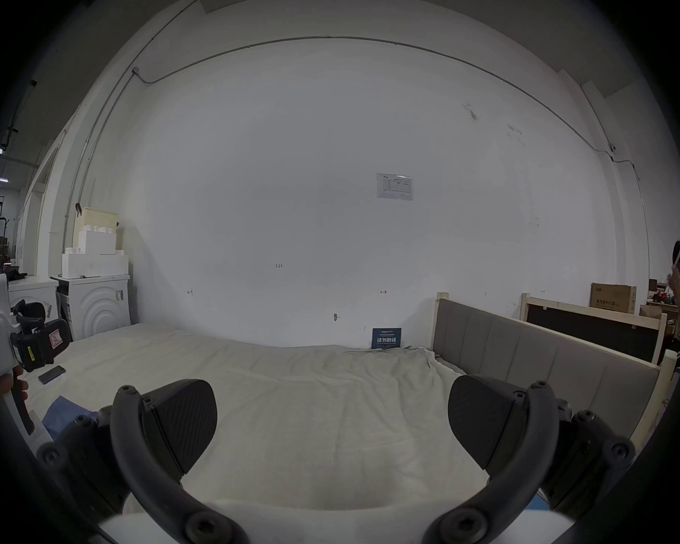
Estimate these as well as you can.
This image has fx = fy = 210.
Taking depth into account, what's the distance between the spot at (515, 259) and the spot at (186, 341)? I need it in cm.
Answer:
Straight-line distance, the spot at (515, 259) to the spot at (186, 341): 225.4 cm.
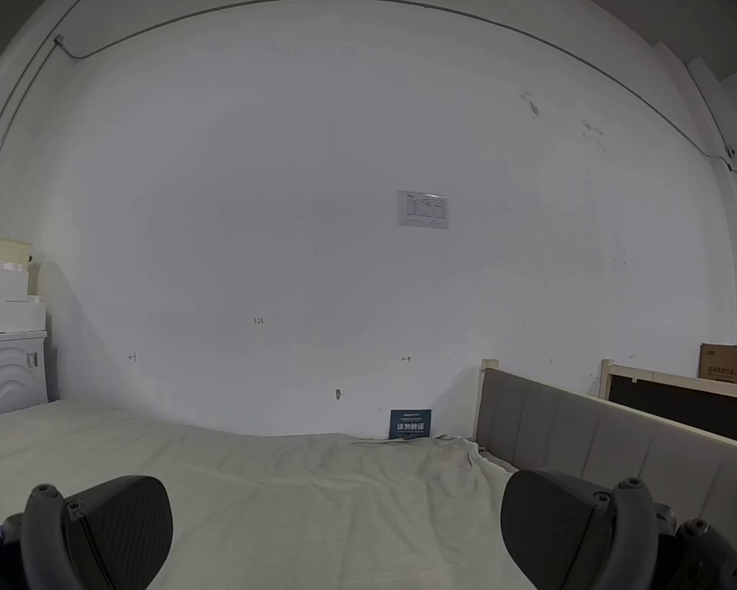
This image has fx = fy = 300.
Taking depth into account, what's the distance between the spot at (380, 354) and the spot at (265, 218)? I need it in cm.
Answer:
Straight-line distance, the spot at (380, 354) to the spot at (265, 218): 74.5 cm.
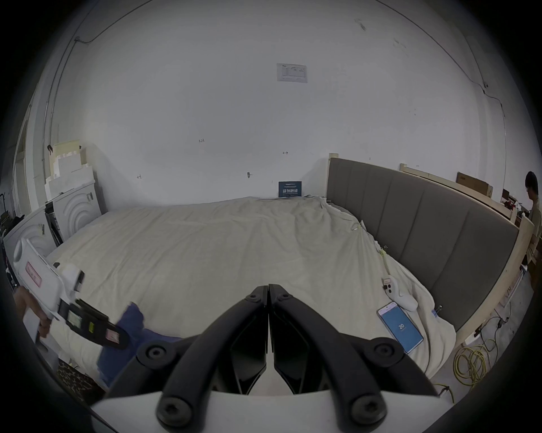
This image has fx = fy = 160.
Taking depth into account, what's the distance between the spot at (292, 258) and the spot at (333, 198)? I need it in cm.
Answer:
Straight-line distance, the spot at (292, 258) to the spot at (333, 198): 62.7 cm.
